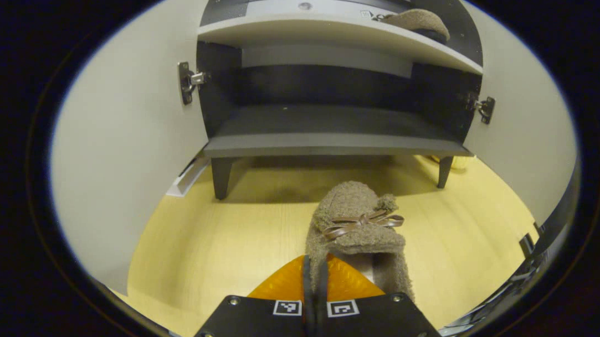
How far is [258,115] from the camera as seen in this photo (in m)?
0.293

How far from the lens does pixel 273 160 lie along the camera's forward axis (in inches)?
15.59

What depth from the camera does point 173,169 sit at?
0.473 ft

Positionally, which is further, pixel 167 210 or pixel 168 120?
pixel 167 210

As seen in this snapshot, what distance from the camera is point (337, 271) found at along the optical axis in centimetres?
10.2

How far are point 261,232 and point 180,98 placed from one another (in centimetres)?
22.7

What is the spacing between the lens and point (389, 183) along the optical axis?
0.322 metres

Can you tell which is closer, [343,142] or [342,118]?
[343,142]

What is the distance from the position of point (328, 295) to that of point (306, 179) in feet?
0.896

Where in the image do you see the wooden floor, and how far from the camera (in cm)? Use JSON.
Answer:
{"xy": [221, 245], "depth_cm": 22.1}

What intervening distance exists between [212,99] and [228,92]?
6.6 centimetres

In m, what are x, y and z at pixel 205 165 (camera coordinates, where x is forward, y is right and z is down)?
(0.390, -0.230, -0.008)

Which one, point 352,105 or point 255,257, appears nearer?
point 255,257

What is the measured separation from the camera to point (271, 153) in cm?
20.2

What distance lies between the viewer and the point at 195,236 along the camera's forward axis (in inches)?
9.15

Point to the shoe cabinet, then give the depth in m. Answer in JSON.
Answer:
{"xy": [337, 135], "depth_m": 0.220}

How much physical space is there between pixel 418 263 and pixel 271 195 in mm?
274

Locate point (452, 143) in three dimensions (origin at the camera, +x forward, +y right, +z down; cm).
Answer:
(21.4, 25.7, -5.0)

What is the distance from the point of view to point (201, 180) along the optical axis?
0.350m

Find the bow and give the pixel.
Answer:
(362, 220)
